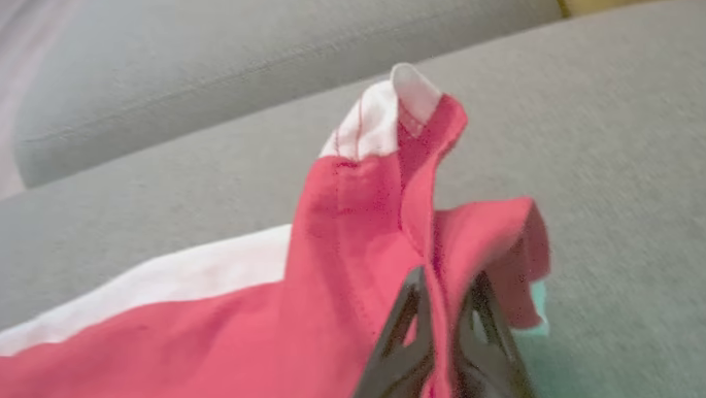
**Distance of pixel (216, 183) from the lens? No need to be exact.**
Approximately 30 cm.

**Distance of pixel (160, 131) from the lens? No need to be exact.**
Approximately 51 cm.

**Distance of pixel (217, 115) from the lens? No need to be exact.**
Approximately 50 cm.

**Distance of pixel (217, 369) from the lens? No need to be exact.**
Approximately 16 cm.

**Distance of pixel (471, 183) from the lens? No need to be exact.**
Approximately 23 cm.

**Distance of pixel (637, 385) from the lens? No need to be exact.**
Approximately 15 cm.

